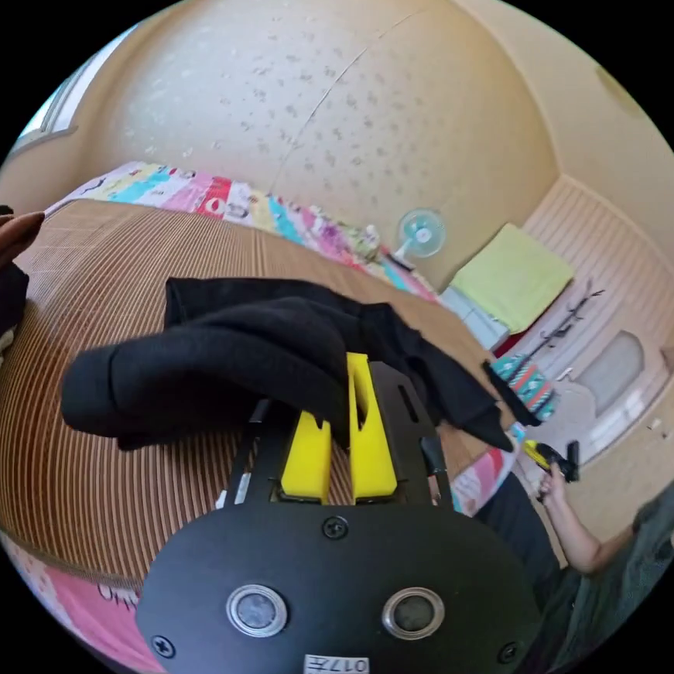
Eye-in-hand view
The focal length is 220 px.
From the viewpoint of this photo, the spot at (292, 201) is 122 cm away.
The distance from the spot at (302, 191) to the spot at (373, 202) is 50 cm.
Between the spot at (170, 268) and the spot at (382, 193), the lens is nearest to the spot at (170, 268).
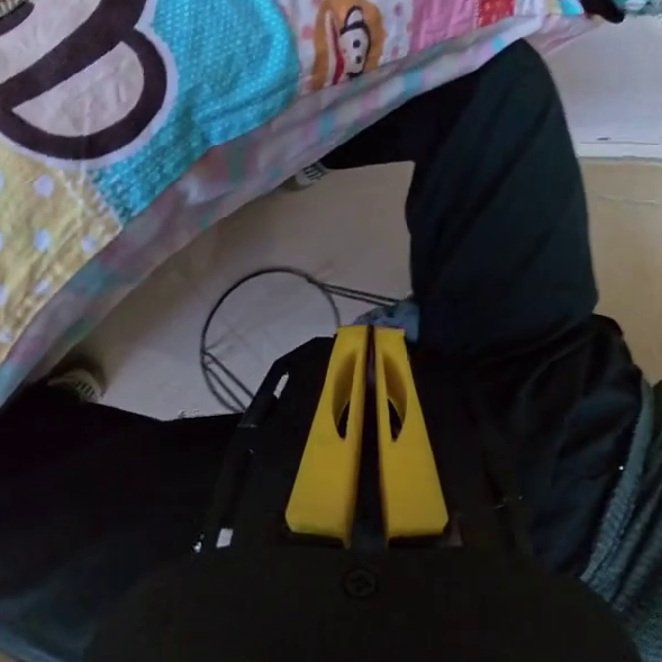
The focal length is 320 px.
From the viewpoint of this photo, the spot at (212, 244) is 69 cm away.
The distance from the spot at (296, 203) to the spot at (187, 389) is 52 cm.
